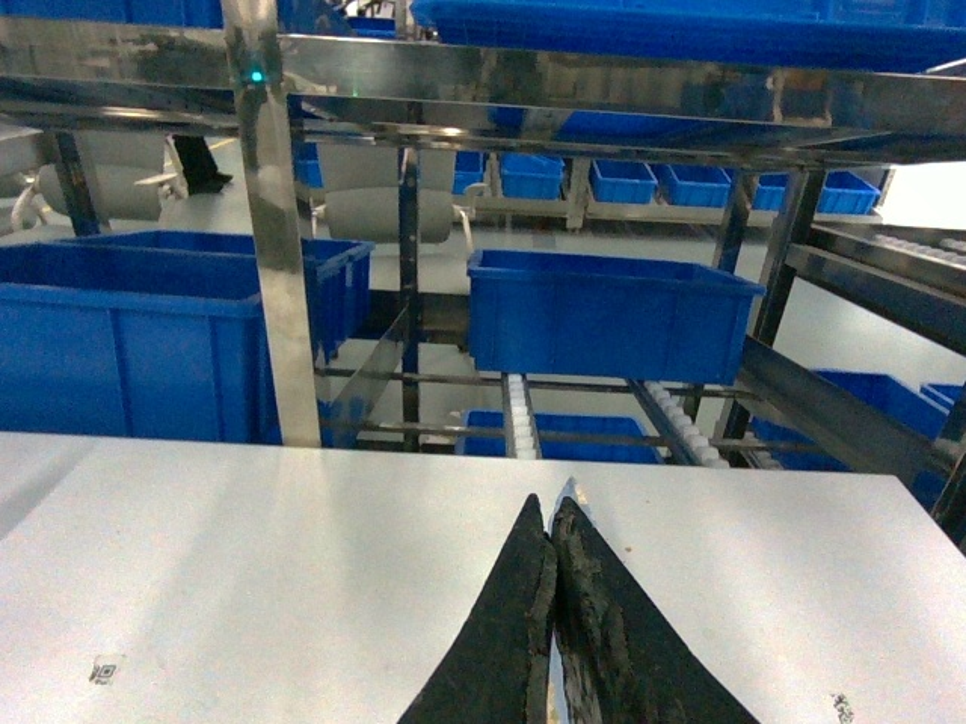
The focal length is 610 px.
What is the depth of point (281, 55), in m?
0.406
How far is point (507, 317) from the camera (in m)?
0.947
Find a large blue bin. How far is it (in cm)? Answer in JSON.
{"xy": [548, 312], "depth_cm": 94.4}
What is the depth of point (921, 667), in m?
0.403
